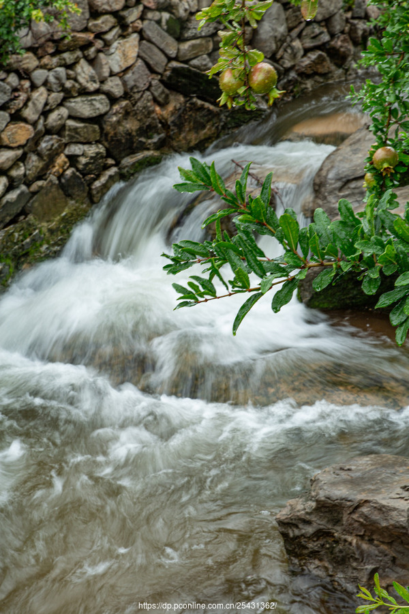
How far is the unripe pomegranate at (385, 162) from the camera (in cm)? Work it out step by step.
Opposite edges: (384, 146), (384, 174)
Physical size ≈ 10.3 cm
Size in the image = 174 - 146 = 28 px
Focal length ≈ 450 px
Distance from the camera = focal length · physical size / size in the image = 450 · 10.3 / 28 = 165.5 cm
